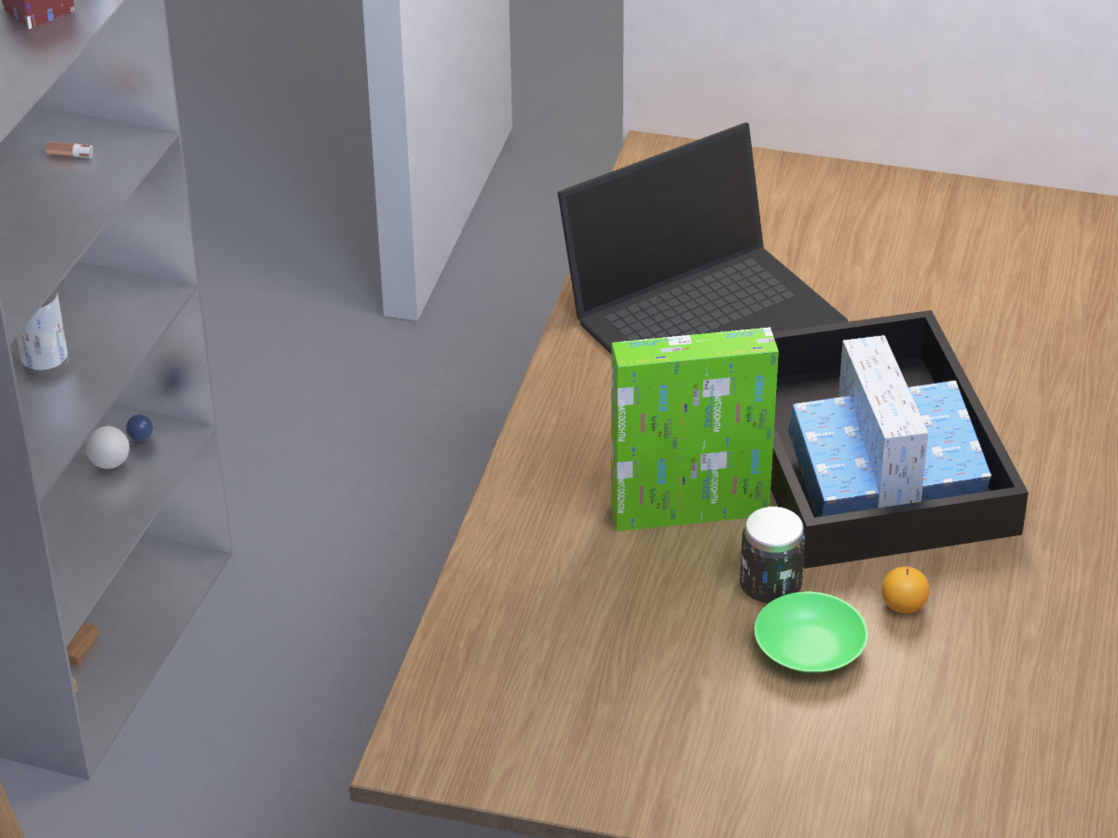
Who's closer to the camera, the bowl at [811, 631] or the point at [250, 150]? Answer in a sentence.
The bowl at [811, 631] is the nearer one.
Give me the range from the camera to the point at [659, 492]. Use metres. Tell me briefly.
Approximately 3.38 m.
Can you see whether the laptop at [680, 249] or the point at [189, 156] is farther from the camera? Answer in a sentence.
The point at [189, 156] is more distant.
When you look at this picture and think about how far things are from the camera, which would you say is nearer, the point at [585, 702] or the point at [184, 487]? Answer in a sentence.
The point at [585, 702] is closest.
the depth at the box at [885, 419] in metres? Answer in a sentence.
It's 3.34 m away.
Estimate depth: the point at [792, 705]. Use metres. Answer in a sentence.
Its depth is about 3.17 m.
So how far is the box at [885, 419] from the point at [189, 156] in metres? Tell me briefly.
2.27 m
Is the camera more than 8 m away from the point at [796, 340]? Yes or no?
no
